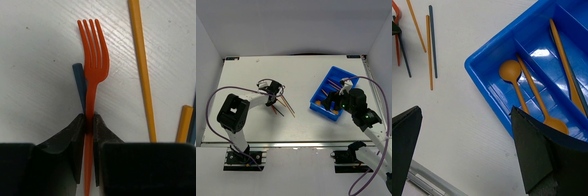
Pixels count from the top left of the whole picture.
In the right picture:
Straight-line range from the fingertips to the orange stick at 563,56: 22.0 centimetres.
